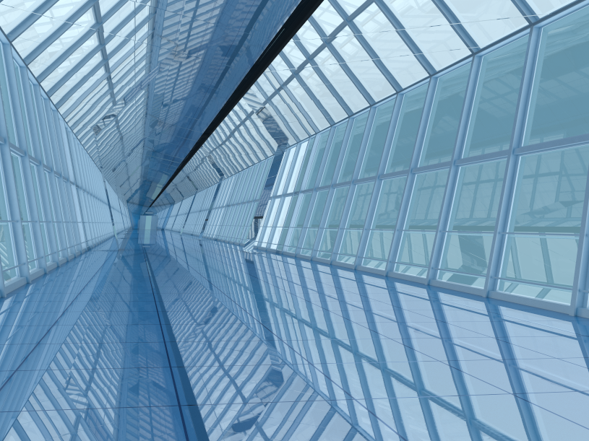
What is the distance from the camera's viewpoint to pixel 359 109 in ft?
60.7

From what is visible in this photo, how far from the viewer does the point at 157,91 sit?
13741 mm

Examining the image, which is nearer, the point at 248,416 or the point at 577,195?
the point at 248,416

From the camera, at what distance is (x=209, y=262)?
1727cm

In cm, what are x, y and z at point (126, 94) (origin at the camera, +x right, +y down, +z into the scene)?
(-417, -302, 1485)

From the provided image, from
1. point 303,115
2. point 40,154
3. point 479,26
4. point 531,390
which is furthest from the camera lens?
point 303,115

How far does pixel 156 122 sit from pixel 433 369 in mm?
14682

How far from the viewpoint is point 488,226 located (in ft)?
123

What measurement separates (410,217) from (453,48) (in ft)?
76.6

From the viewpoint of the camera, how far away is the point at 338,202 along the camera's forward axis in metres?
35.7

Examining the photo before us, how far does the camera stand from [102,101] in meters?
16.5

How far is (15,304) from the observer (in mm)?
7725

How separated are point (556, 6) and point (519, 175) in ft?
104

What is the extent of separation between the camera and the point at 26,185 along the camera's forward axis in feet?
40.0

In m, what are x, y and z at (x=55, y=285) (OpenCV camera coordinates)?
(-3.71, 0.96, 10.11)

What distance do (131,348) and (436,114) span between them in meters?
34.8

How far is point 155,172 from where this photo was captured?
3565cm

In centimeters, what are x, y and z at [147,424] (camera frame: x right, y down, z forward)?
(-73, 96, 343)

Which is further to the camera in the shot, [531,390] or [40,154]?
[40,154]

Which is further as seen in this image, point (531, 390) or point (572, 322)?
point (572, 322)

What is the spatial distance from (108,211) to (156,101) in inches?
344

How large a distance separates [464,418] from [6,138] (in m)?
8.95

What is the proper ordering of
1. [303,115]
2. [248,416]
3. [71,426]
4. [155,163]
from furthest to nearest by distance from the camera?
[155,163], [303,115], [248,416], [71,426]
